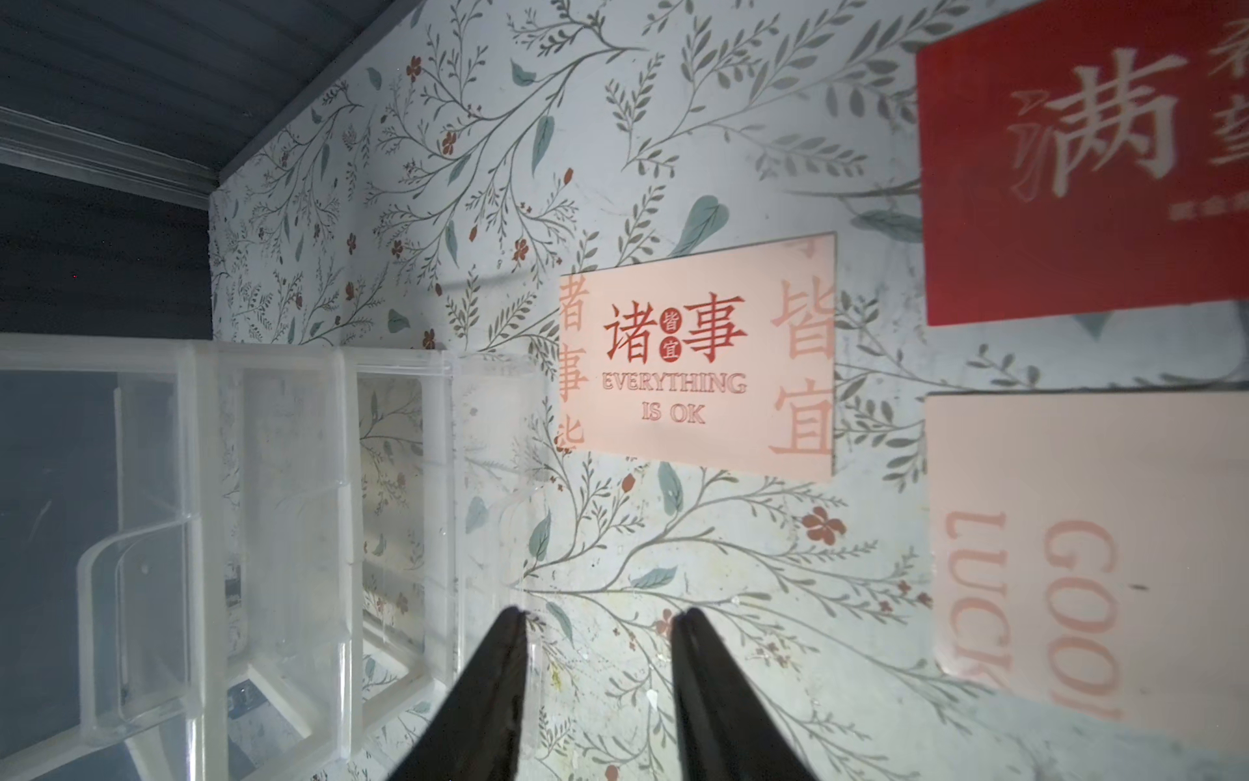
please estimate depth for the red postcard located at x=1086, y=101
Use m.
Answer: 0.132 m
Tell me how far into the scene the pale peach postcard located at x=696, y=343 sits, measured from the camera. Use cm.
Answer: 20.8 cm
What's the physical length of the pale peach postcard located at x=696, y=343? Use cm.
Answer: 14.0 cm
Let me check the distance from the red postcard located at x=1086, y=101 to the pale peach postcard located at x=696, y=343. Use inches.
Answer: 5.6 in
